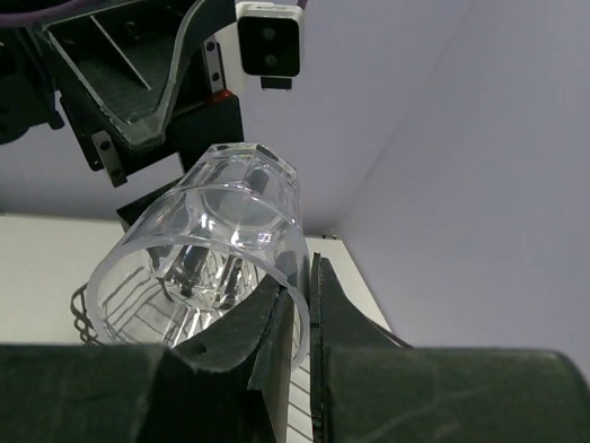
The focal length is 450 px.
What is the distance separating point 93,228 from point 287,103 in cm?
37.4

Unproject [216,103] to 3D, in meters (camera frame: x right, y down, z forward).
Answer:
(-0.051, -0.076, 0.287)

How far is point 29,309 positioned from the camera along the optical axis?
57.9 centimetres

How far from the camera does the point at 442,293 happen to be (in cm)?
73.6

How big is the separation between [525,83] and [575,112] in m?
0.096

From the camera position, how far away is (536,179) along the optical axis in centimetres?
60.6

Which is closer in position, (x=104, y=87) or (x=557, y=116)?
(x=104, y=87)

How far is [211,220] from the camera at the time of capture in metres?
0.125

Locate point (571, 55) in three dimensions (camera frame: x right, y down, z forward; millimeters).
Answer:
(376, -225, 574)

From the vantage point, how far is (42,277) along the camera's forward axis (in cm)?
62.0

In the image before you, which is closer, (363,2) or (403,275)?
(363,2)

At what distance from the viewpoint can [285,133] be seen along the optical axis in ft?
2.602

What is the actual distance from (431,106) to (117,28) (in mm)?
674

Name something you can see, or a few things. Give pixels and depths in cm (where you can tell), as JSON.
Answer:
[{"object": "rack", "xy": [302, 405], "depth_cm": 4.8}, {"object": "cup", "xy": [214, 249]}]

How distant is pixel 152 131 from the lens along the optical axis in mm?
173

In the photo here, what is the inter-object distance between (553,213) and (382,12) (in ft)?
1.306

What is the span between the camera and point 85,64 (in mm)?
203

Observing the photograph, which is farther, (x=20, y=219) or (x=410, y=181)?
(x=410, y=181)
